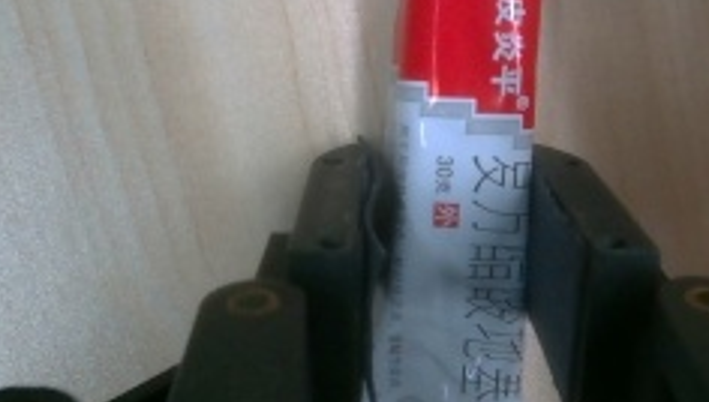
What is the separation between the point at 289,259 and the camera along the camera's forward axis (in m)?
0.072

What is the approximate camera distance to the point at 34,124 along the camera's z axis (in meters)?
0.105

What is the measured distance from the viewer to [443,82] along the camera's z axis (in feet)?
0.268

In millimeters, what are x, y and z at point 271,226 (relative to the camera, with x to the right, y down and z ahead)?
(-14, 4, 113)

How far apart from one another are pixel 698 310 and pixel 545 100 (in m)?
0.056

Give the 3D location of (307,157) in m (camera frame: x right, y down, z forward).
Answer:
(-0.008, -0.008, 0.112)

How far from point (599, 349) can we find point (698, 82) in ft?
0.224

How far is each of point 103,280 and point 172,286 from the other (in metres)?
0.011

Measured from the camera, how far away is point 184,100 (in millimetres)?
107

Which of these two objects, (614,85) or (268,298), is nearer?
(268,298)

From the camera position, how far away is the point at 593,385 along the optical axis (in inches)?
2.94

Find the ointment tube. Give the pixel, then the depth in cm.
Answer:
[464, 94], 8.2 cm

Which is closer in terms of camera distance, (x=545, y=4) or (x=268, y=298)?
(x=268, y=298)

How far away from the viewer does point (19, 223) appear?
108mm

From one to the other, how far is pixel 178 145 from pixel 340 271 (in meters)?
0.049

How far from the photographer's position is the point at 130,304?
4.44 inches

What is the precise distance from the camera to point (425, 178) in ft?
0.279
